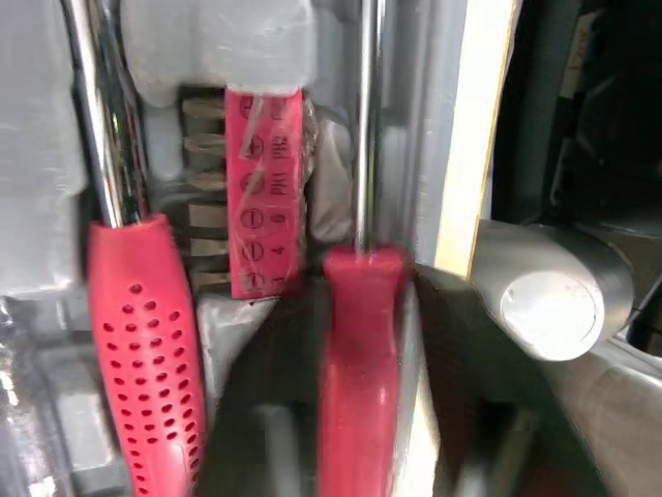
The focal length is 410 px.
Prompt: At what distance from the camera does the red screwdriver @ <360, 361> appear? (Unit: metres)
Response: 0.095 metres.

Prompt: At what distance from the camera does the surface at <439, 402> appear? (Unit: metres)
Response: 0.071 metres.

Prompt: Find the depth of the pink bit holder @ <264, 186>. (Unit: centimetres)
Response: 9.1 centimetres.

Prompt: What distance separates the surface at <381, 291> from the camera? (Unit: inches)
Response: 3.5 inches.

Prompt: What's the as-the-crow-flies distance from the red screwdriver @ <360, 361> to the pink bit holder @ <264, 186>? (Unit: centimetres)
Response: 4.6 centimetres.

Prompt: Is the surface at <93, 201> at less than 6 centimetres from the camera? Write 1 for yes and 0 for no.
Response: 0

